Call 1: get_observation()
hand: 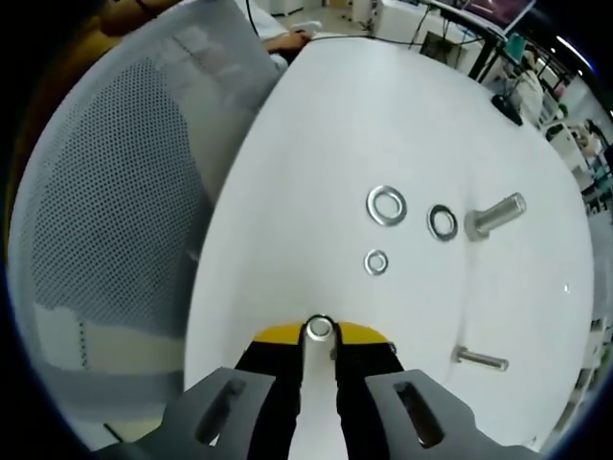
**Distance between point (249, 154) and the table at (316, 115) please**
8.3 cm

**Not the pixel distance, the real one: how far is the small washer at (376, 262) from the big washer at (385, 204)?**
5.0 cm

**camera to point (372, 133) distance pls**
18.5 cm

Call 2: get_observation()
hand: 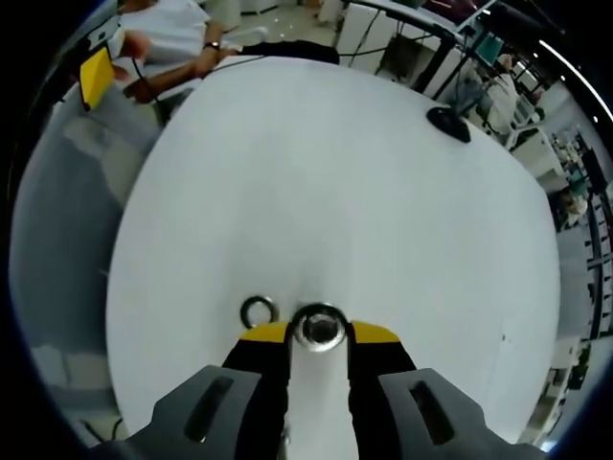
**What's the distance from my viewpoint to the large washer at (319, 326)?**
11.7 cm

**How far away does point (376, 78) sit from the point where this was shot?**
30.0 cm

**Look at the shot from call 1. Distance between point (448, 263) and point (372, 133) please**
14.6 cm

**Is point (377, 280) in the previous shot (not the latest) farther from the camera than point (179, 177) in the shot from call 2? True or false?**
false

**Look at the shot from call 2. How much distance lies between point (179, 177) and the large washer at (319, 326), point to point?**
21.5 cm

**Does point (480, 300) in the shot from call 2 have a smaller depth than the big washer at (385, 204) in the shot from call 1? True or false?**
false

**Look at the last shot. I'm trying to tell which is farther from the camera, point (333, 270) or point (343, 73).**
point (343, 73)

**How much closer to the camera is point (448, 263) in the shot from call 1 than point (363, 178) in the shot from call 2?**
7.4 cm

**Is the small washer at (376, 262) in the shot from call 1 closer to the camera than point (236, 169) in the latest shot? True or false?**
true

